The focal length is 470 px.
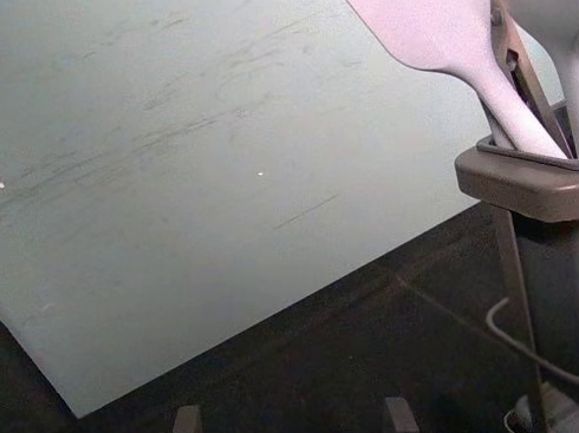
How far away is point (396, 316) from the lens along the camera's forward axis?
0.47 m

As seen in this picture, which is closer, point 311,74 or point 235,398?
point 235,398

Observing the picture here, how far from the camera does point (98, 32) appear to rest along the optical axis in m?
0.59

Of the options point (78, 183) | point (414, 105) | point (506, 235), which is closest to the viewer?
point (506, 235)

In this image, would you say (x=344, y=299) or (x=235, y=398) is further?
(x=344, y=299)

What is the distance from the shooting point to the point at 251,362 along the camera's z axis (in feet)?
1.53

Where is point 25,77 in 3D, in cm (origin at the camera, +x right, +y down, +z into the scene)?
(-32.9, -17.4, 57.3)

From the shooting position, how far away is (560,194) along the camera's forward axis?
0.20 m

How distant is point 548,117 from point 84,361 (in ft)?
2.25

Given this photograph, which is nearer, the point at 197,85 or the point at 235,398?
the point at 235,398

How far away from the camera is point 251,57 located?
67.0 cm

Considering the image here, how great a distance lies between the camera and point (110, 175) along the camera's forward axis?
637 mm

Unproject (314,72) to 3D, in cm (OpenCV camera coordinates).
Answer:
(3.8, -21.7, 71.2)

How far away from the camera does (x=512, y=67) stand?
230 mm

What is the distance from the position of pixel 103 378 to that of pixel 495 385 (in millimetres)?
572

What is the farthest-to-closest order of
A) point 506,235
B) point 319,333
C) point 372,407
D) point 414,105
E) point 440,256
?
point 414,105 > point 440,256 > point 319,333 > point 372,407 > point 506,235

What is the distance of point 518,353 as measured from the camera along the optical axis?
31.5 cm

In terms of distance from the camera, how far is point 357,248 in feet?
2.68

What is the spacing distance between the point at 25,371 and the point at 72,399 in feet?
0.34

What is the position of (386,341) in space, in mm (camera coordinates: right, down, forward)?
(93, 120, 445)

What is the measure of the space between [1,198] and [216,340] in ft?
1.25

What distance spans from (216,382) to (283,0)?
52.1cm

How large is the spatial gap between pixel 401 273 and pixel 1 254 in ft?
1.70
